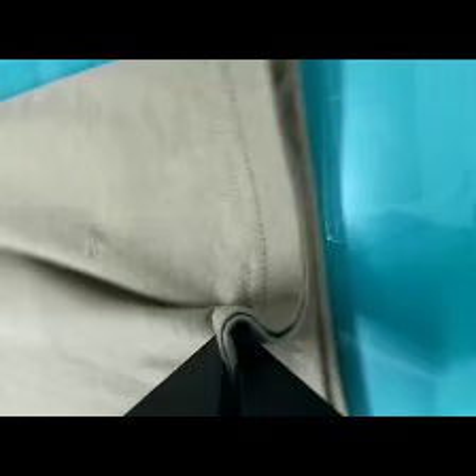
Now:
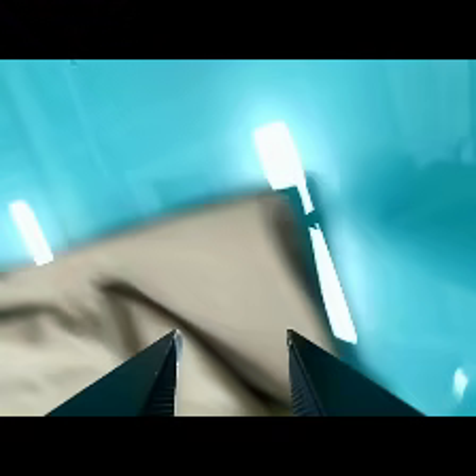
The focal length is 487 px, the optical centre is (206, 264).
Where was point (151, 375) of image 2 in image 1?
on the gripper
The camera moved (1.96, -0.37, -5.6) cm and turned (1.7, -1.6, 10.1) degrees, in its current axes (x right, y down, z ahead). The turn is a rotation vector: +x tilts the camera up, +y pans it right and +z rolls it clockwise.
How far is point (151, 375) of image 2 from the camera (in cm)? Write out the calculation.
In image 1: it moves with the camera, so can't triangulate
Depth ~ 13.1 cm
